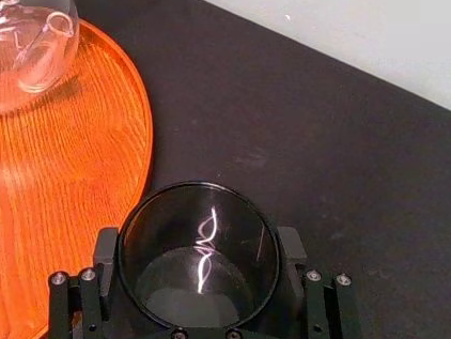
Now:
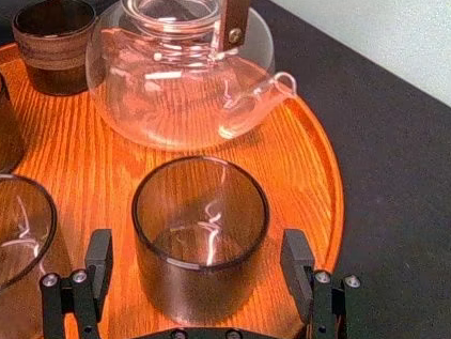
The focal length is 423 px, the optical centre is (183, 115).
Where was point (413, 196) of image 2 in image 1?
[224, 111]
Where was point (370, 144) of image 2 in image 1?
[186, 72]
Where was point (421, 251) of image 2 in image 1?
[231, 159]
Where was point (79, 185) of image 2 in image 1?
out of view
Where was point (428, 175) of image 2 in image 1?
[238, 90]
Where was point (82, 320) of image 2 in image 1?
on the gripper
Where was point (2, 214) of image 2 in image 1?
out of view
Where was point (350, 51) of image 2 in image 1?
out of view
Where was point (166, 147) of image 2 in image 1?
out of view
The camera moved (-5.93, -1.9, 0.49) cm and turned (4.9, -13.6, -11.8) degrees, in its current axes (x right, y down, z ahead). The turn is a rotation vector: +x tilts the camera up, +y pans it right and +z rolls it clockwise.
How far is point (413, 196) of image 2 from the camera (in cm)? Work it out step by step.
Same point in image 1: (224, 111)
Lens distortion: small
Corrected for the turn = (224, 111) rotated by (-4.9, 13.6, 11.8) degrees = (326, 168)
Shift in x = 326 - 413 = -87 px
Pixels from centre = 326 - 183 = 143 px
Depth = (focal length * move right - pixels from centre * move ahead) / shift = (423 * (-5.93) - 143 * 0.49) / (-87) = (-2508.39 - 70.07) / (-87) = -2578.46 / (-87) = 29.6 cm
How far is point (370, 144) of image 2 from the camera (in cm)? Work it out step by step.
Same point in image 1: (186, 72)
Lens distortion: small
Corrected for the turn = (186, 72) rotated by (-4.9, 13.6, 11.8) degrees = (293, 120)
Shift in x = 293 - 370 = -77 px
Pixels from centre = 293 - 183 = 110 px
Depth = (focal length * move right - pixels from centre * move ahead) / shift = (423 * (-5.93) - 110 * 0.49) / (-77) = (-2508.39 - 53.9) / (-77) = -2562.29 / (-77) = 33.3 cm
